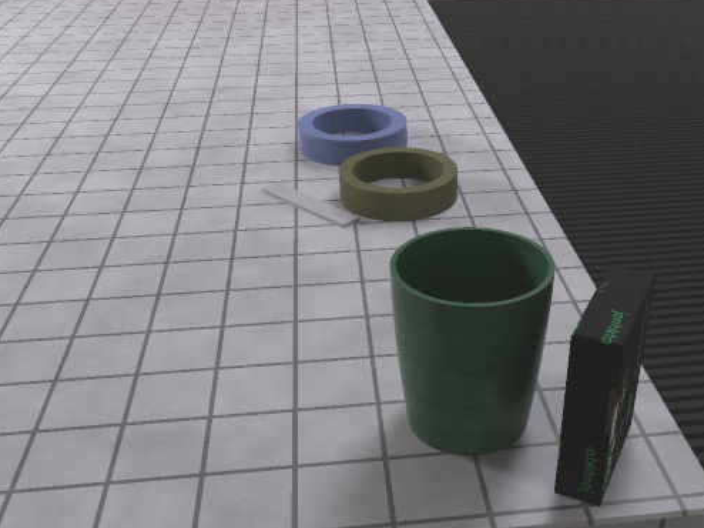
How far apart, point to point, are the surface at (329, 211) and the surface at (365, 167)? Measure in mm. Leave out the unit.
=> 69
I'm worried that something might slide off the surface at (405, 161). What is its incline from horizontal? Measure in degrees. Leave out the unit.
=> 90
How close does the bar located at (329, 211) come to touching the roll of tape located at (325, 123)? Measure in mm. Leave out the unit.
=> 60
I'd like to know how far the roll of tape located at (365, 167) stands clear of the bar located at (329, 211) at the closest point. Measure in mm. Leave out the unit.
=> 6
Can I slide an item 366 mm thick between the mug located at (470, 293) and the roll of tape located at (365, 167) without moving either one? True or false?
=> False
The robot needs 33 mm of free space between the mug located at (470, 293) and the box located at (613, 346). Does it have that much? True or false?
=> False
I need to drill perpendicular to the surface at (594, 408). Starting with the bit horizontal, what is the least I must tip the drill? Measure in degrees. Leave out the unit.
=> 0
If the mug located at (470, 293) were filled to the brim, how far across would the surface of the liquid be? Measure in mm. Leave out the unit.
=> 75
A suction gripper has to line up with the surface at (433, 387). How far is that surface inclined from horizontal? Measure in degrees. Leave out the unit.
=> 85
